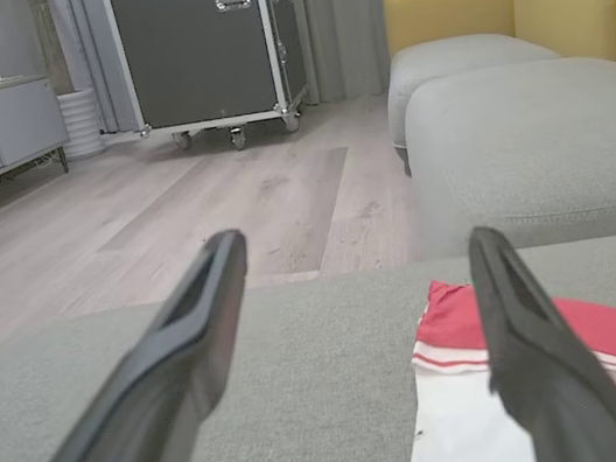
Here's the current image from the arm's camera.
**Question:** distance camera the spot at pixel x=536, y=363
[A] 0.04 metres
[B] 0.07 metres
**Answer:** [B] 0.07 metres

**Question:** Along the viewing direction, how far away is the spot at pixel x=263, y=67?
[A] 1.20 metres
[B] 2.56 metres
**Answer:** [B] 2.56 metres

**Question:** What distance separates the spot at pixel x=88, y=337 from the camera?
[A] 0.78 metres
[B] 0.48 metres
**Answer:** [B] 0.48 metres

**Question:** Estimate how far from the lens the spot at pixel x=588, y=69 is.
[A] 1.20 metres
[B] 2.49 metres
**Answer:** [A] 1.20 metres

